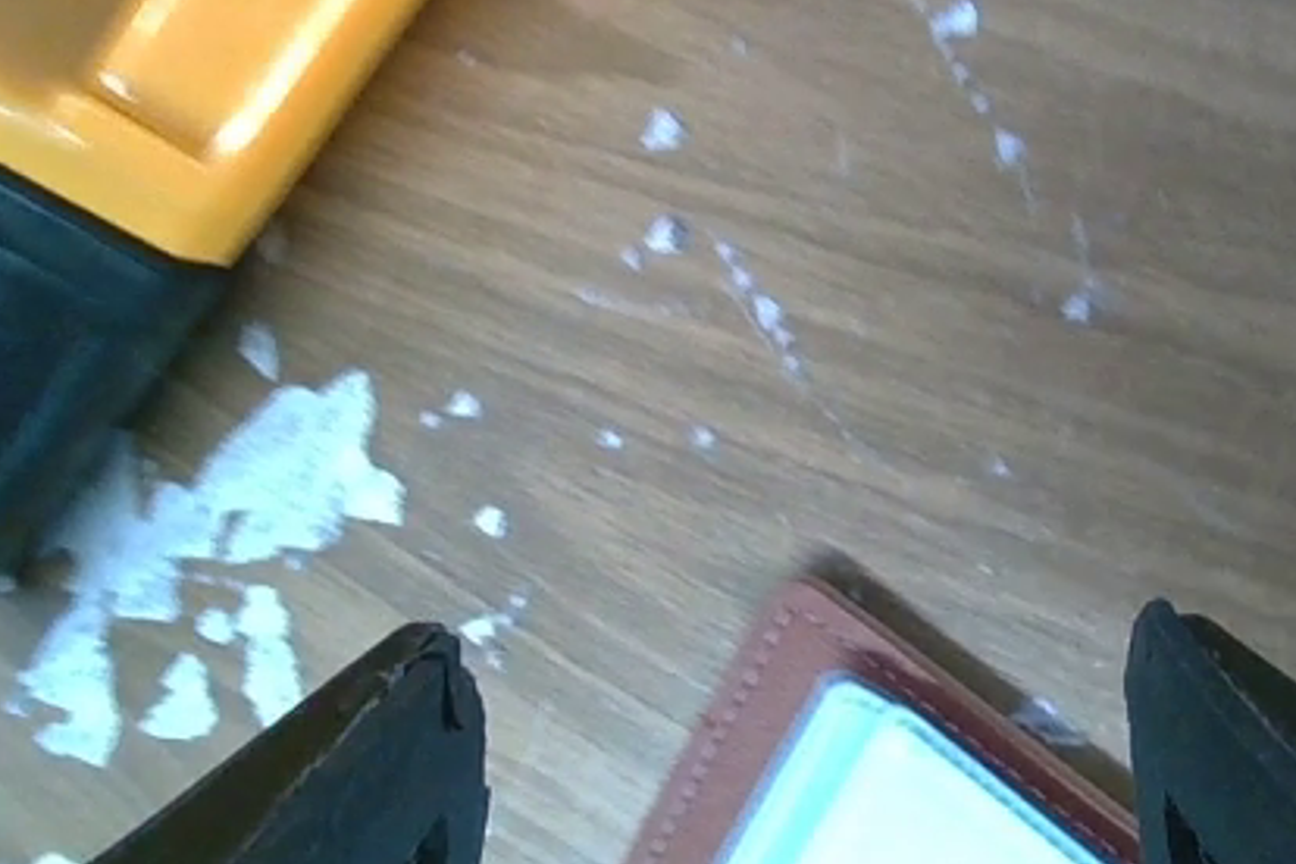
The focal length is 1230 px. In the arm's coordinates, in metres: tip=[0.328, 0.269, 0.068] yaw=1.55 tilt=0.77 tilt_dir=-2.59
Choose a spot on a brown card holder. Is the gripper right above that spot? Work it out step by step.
Brown card holder: pixel (812, 637)
Going straight down, the gripper lands at: (1025, 613)
Offset right in the picture ≈ -0.026 m
Offset up in the picture ≈ -0.003 m
Picture right, in the arm's axes = (cos(yaw), sin(yaw)) = (cos(1.55), sin(1.55)) = (0.021, 1.000)
Picture up, in the arm's axes = (-sin(yaw), cos(yaw)) = (-1.000, 0.021)
Move = offset right * picture right + offset up * picture up = -0.026 * (0.021, 1.000) + (-0.003) * (-1.000, 0.021) = (0.002, -0.026) m
New position = tip + move = (0.328, 0.269) + (0.002, -0.026) = (0.330, 0.243) m
Distance to move = sqrt(0.002^2 + (-0.026)^2) = 0.026 m
Lined up (within 0.02 m)? 0.026 >= 0.02, so no
